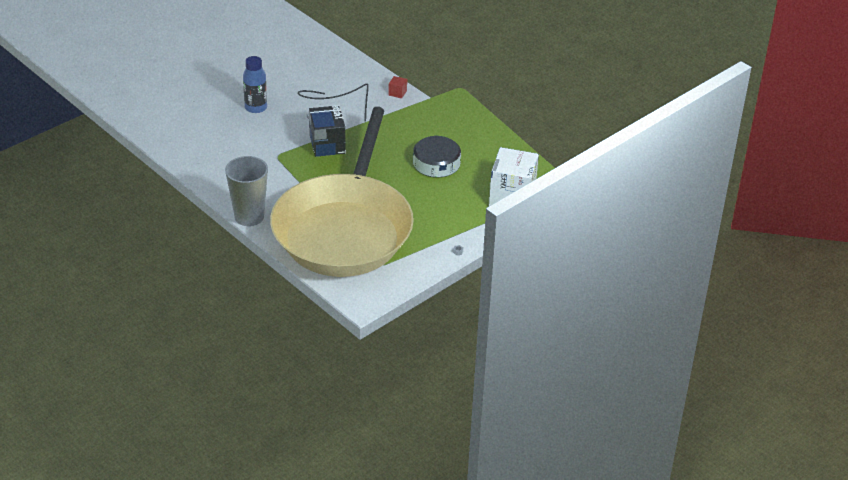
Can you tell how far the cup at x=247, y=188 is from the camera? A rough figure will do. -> Around 2.6 m.
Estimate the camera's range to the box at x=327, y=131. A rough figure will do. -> Around 2.8 m.
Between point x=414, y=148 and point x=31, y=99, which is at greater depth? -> Point x=31, y=99.
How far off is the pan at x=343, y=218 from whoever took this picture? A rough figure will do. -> Around 2.7 m.
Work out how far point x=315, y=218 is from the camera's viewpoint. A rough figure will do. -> Around 2.7 m.
